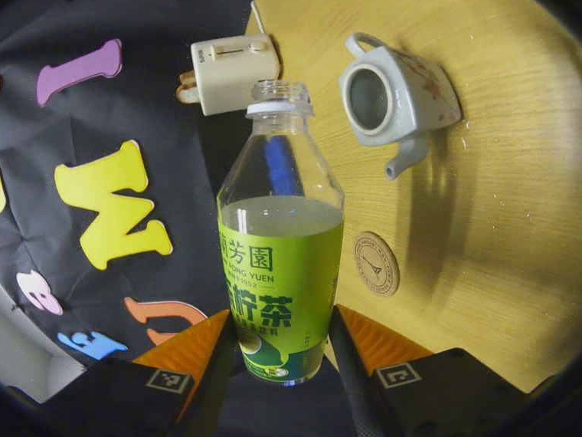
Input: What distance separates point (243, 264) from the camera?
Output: 0.098 metres
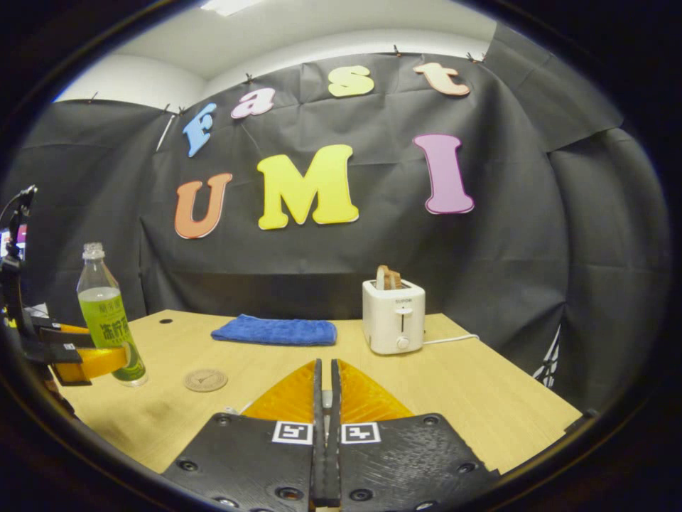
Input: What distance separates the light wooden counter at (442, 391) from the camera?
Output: 0.289 metres
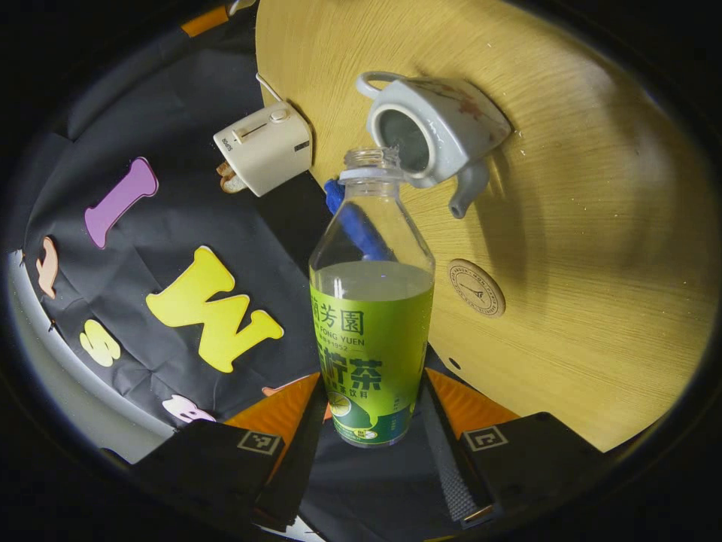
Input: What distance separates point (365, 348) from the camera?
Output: 0.093 metres
